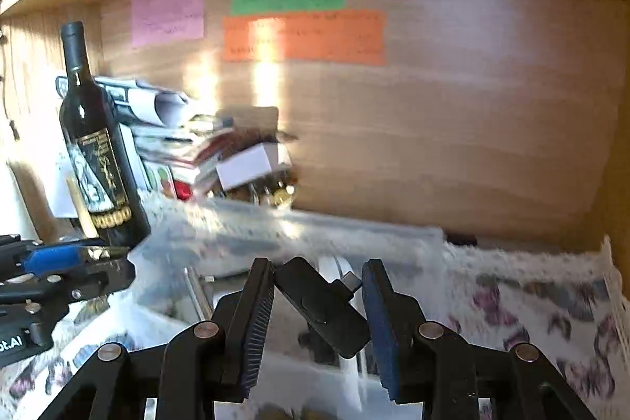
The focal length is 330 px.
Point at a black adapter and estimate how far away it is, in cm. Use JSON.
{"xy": [323, 305], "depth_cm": 11.6}
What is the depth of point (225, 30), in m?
0.373
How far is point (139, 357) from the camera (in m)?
0.067
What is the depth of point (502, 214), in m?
0.375
